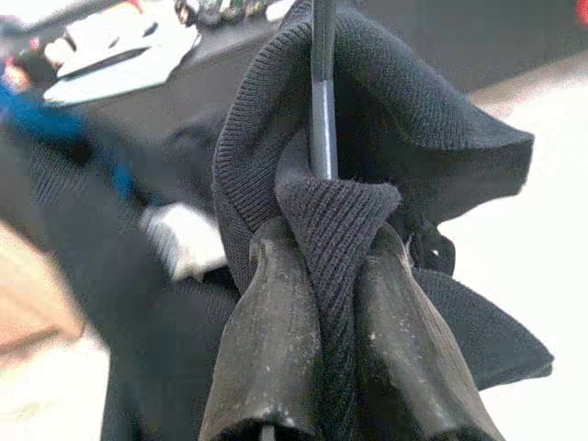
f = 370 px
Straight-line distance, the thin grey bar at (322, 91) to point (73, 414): 106.5 cm.
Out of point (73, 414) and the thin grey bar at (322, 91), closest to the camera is the thin grey bar at (322, 91).
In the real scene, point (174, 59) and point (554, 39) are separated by 90.6 cm, point to point.
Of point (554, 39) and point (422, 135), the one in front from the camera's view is point (422, 135).
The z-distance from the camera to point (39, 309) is 96.2 cm.
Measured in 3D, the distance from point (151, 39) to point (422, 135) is 81.9 cm.
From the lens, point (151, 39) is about 76.3 cm away.
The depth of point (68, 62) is 84.7 cm.
